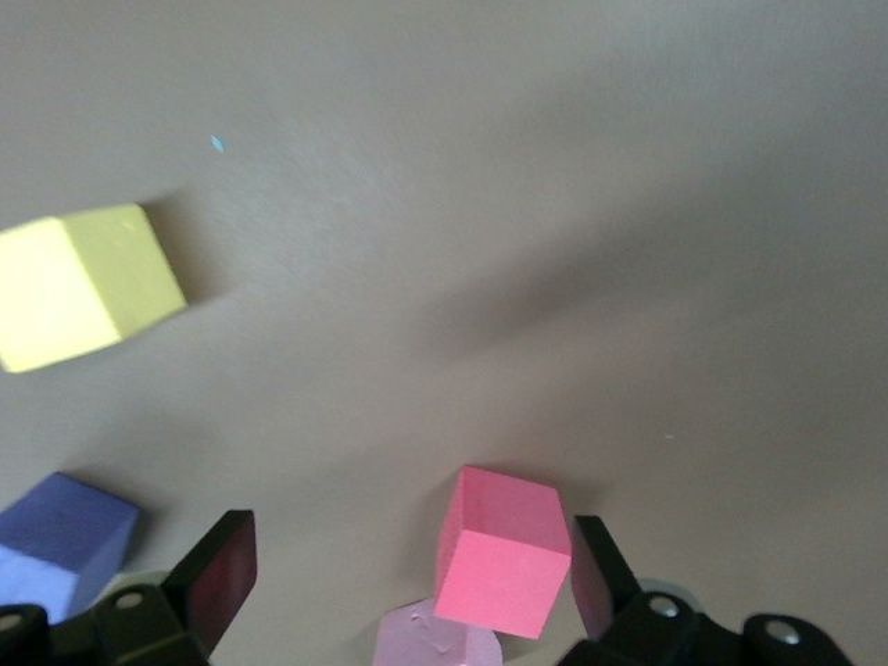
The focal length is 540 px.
With respect to the gripper, is the yellow block at (83, 286) located on the left or on the right?
My answer: left.

With respect to the gripper, is the loose red block at (502, 550) located on the left or on the right?
My answer: right.

With respect to the gripper, is the purple cube located on the left or on the right?
My answer: left.

Check whether the pink block at (436, 641) sits less than 10 cm away from the jaw tips. (Y/N)
N

